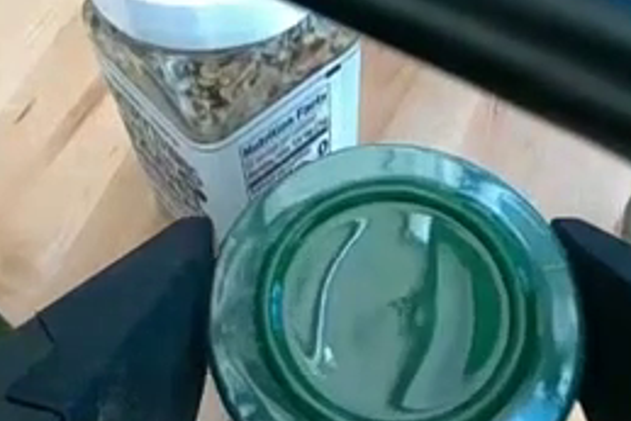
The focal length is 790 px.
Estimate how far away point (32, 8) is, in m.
0.272
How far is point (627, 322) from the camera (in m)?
0.084
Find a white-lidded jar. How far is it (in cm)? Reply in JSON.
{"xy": [230, 66], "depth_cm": 13.1}
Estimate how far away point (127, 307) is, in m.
0.078
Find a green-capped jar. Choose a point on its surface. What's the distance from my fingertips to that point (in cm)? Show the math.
Where the fingertips would meet: at (384, 251), depth ≈ 10.9 cm
Green-capped jar: at (398, 341), depth ≈ 8.5 cm
Ahead = object depth - fingertip depth = 8.5 - 10.9 = -2.4 cm
Right of the fingertips ≈ -0.1 cm
Down from the fingertips ≈ 0.6 cm
Distance = √(ahead² + right² + down²) = √((-2.4)² + (-0.1)² + 0.6²) = 2.5 cm
